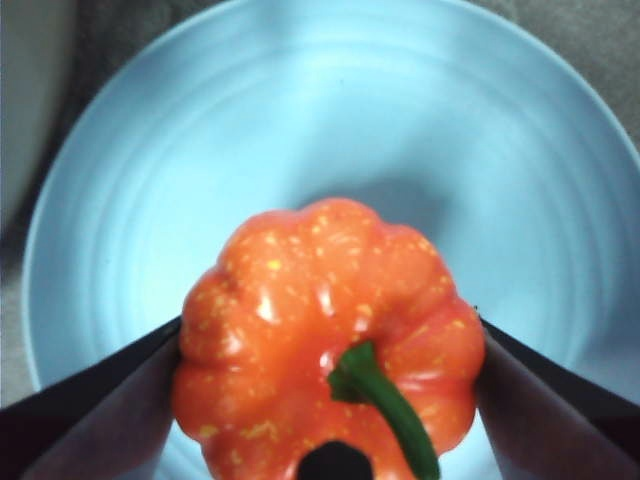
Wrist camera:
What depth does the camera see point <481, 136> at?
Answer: Its depth is about 15.6 cm.
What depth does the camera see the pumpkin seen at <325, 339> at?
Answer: Its depth is about 9.6 cm.
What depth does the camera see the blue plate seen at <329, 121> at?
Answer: Its depth is about 16.3 cm.
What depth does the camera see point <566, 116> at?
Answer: Its depth is about 14.1 cm.
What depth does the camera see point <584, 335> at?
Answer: Its depth is about 15.4 cm.
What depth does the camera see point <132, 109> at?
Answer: Its depth is about 15.1 cm.
